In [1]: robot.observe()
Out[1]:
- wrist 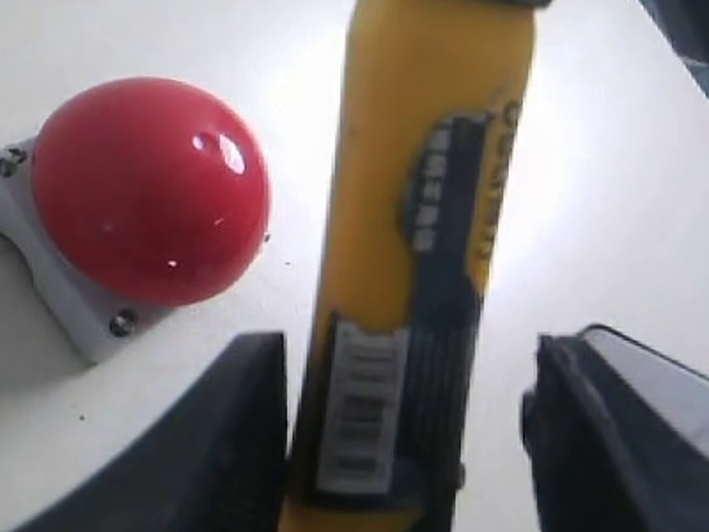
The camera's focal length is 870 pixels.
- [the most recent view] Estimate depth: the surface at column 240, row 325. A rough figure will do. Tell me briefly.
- About 38 centimetres from the camera.
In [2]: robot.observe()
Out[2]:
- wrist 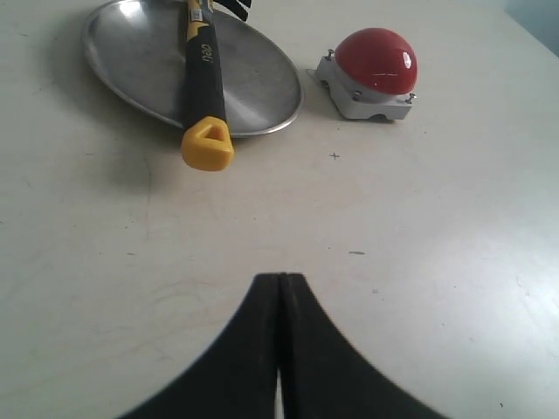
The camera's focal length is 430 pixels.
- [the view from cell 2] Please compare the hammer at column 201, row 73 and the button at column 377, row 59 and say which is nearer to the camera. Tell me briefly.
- The hammer sits closer.
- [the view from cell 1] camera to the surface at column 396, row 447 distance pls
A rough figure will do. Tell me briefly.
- Close to 11 centimetres.
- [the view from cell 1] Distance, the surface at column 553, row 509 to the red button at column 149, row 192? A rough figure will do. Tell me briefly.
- Best guess: 21 centimetres.
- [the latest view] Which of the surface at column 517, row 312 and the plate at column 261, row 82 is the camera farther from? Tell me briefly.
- The plate at column 261, row 82 sits farther back.
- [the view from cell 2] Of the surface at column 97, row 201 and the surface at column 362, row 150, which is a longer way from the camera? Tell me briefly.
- The surface at column 362, row 150 is the farther one.
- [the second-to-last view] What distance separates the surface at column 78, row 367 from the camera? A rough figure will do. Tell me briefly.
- 33 centimetres from the camera.
